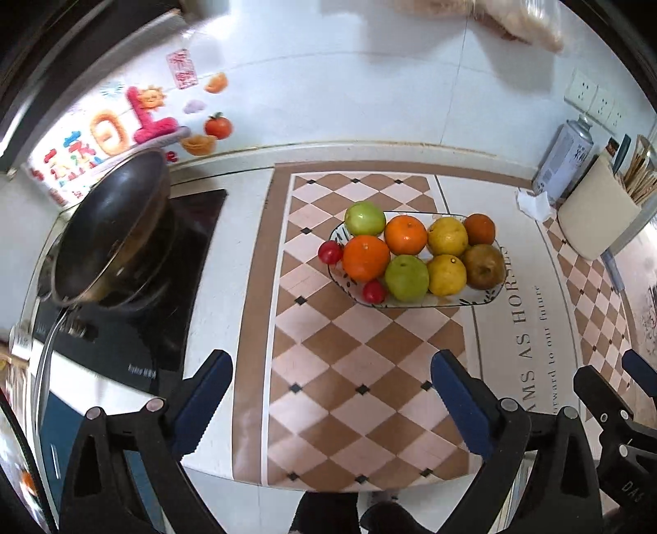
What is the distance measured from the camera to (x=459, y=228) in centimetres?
30.7

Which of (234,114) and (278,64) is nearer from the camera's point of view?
(278,64)

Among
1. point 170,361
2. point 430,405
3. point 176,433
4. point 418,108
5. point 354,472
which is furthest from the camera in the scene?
point 418,108

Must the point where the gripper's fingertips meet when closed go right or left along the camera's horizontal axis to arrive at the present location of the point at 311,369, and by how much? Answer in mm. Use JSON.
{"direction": "left", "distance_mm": 23}

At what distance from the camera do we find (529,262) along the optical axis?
351 millimetres

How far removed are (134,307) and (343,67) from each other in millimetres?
533

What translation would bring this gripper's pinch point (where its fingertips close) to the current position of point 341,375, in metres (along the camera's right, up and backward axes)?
(0.013, -0.085, -0.166)

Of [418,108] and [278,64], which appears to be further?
[418,108]

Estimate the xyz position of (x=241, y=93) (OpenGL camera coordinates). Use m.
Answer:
(-0.155, 0.323, -0.330)

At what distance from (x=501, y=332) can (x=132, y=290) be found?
0.55 metres

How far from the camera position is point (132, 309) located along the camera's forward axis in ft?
1.12

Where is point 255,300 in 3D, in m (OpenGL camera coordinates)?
(-0.107, -0.031, -0.347)

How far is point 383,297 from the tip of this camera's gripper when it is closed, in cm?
19.2

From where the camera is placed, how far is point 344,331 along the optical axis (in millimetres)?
322

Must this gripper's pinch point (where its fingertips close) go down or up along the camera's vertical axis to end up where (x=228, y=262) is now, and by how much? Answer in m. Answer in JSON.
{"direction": "up", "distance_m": 0.061}

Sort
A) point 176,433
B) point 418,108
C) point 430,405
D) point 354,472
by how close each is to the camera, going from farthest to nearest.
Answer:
point 418,108 > point 430,405 > point 354,472 > point 176,433

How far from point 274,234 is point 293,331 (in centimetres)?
16.4

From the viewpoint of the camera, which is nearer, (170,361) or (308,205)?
(170,361)

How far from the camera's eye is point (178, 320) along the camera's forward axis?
1.098 feet

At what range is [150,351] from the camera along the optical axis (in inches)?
12.27

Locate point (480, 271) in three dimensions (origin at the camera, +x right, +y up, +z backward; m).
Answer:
(0.196, 0.009, -0.288)

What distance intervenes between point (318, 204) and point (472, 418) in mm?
401

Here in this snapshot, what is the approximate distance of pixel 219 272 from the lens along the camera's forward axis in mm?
371

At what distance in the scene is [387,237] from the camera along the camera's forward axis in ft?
1.11

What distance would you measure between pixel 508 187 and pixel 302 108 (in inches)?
18.11

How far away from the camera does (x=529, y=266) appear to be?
347mm
